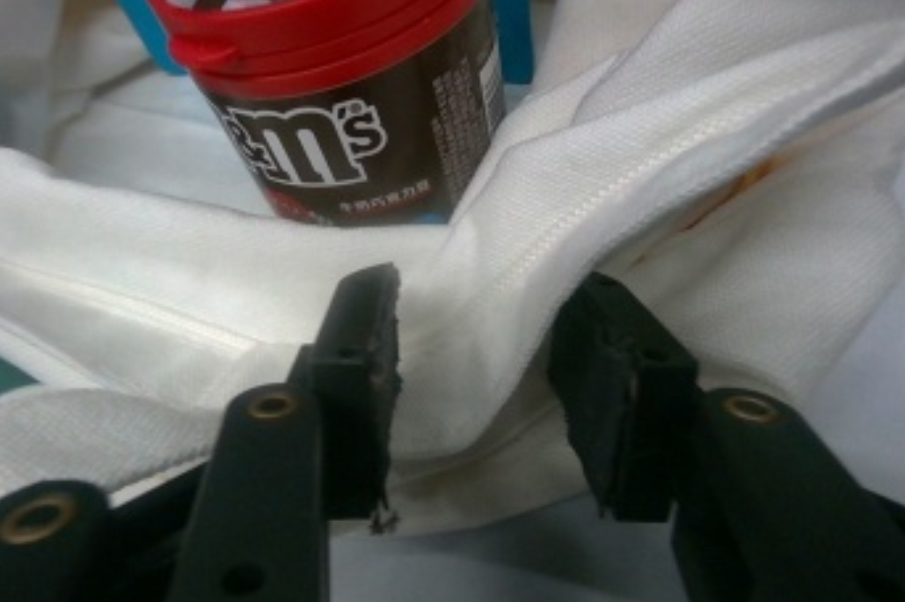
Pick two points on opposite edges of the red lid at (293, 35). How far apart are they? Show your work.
Physical size ≈ 4.6 cm
Edge pixels: (170, 35), (439, 35)
Size in the image = 439 − 170 = 269 px
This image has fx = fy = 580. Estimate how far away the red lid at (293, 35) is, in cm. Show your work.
Distance = focal length × physical size / size in the image = 580 × 4.6 / 269 = 9.9 cm
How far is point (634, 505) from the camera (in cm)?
7.2
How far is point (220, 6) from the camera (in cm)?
8.9
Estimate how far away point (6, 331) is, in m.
0.107
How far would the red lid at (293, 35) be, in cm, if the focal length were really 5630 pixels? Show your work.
Distance = focal length × physical size / size in the image = 5630 × 4.6 / 269 = 96.3 cm
